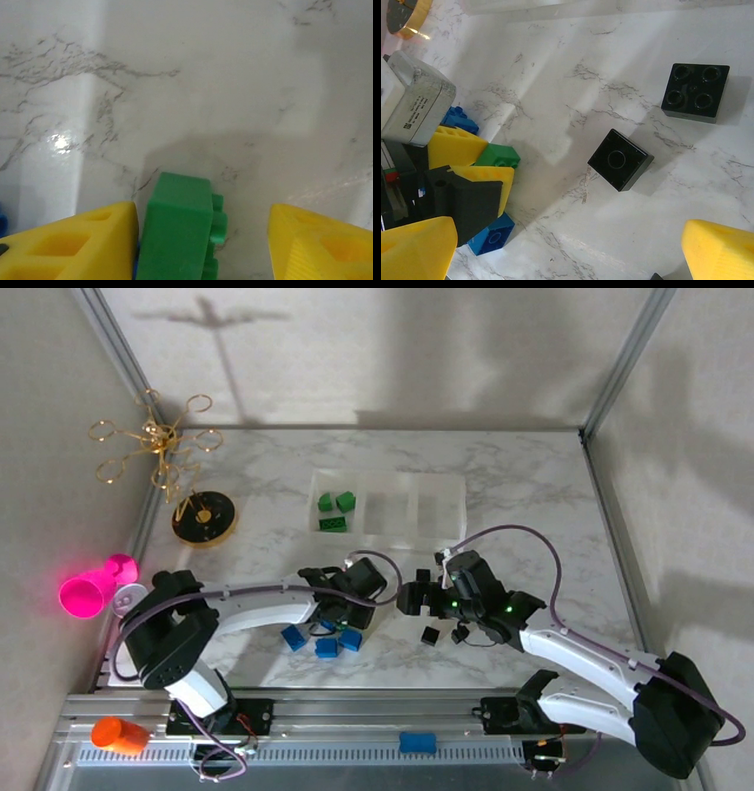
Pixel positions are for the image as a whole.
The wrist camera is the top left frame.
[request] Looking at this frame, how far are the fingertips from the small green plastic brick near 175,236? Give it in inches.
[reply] 0.7 inches.
